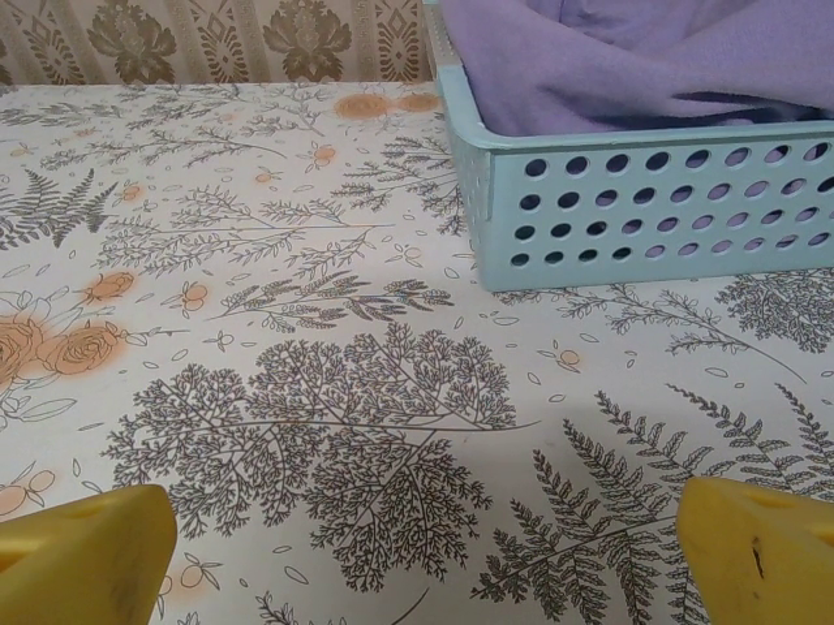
Which way, up or down in its own camera frame, should the end effector shift to point directly at the t-shirt near x=611, y=59?
Answer:
Shift up.
Which way, up or down in its own camera frame, should the end effector shift to point directly at the basket near x=626, y=208?
Answer:
Shift up.
Report the depth value at the t-shirt near x=611, y=59. A rough figure will do.
Answer:
It's roughly 0.16 m from the lens.
How far do I shift left or right to line up with the t-shirt near x=611, y=59? A rough figure will do.
Answer:
From here, 0.06 m to the right.
Compared with the jaws, is the basket near x=626, y=208 on the left or the right?
Answer:
Right.
